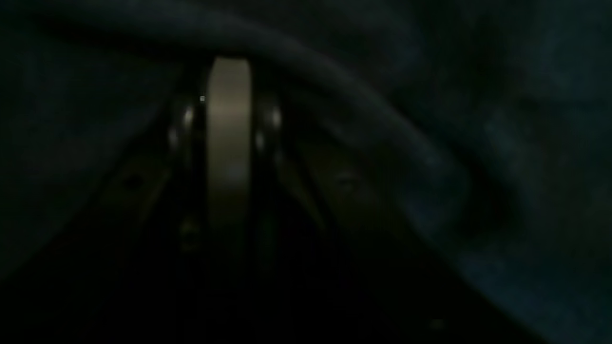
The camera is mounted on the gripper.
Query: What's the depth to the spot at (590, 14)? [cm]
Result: 11.5 cm
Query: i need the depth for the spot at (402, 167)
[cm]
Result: 10.9 cm
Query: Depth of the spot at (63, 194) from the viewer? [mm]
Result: 103 mm
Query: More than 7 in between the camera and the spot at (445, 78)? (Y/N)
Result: N
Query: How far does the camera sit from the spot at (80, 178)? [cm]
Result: 10.3 cm
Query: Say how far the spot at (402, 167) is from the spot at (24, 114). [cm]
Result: 7.8 cm
